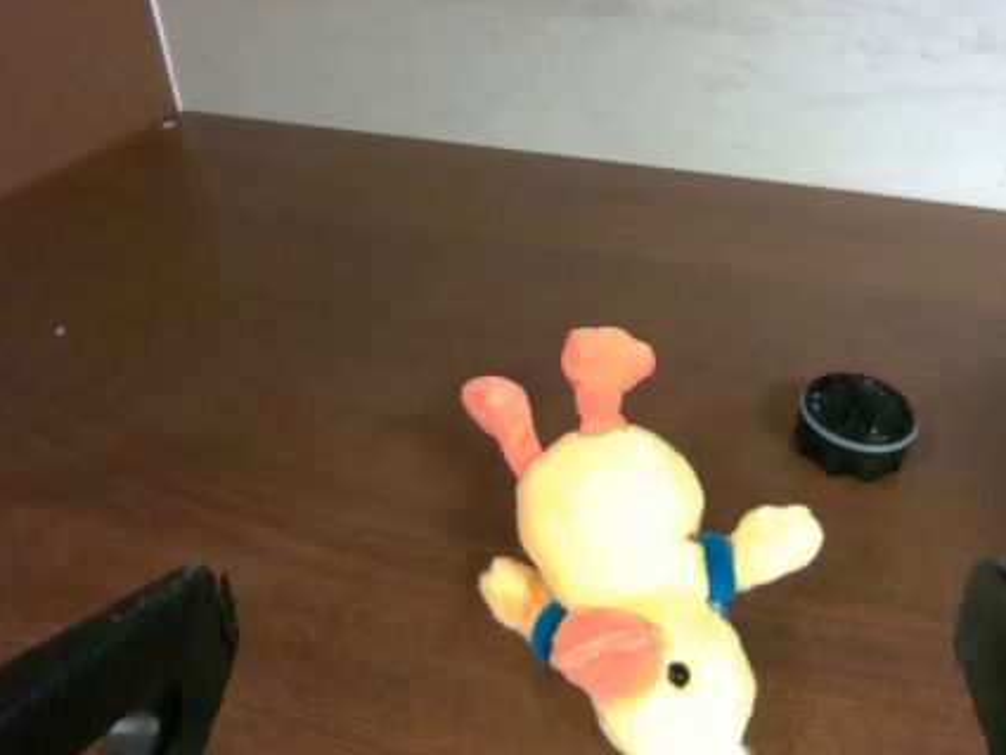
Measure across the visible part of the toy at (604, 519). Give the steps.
True size: about 13.6 cm
Opposite edges: (469, 382), (748, 665)
Size in the image = sqrt((748 - 469)^2 + (665 - 382)^2) = 397 px
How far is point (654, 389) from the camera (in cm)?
39.0
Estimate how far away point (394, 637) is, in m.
0.270
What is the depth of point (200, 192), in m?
0.565
